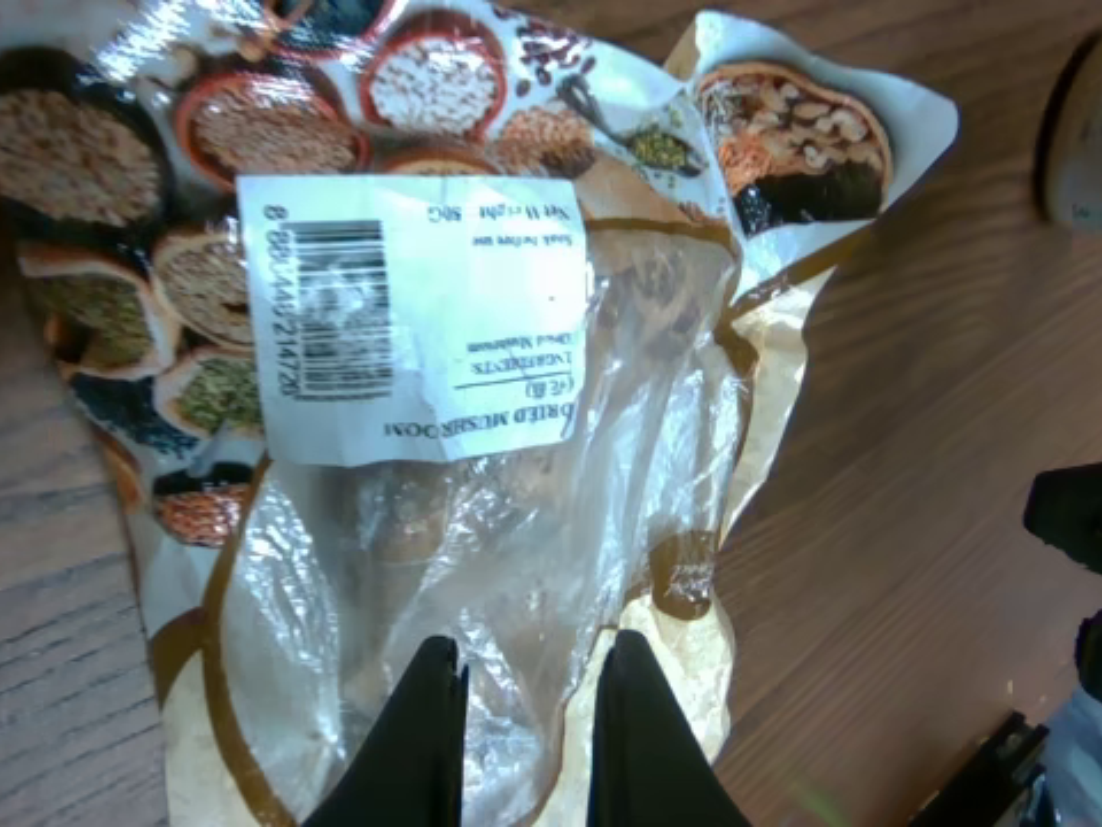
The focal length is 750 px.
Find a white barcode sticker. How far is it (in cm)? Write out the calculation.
Location: (421, 276)
Edges: (253, 322), (583, 317)
Span in pixels = √((583 - 253)² + (322 - 317)²) = 330 px
True span ≈ 4.8 cm
Distance = focal length · true span / span in pixels = 750 · 4.8 / 330 = 10.9 cm
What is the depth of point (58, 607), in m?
0.115
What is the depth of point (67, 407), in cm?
10.8
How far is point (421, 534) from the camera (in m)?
0.119
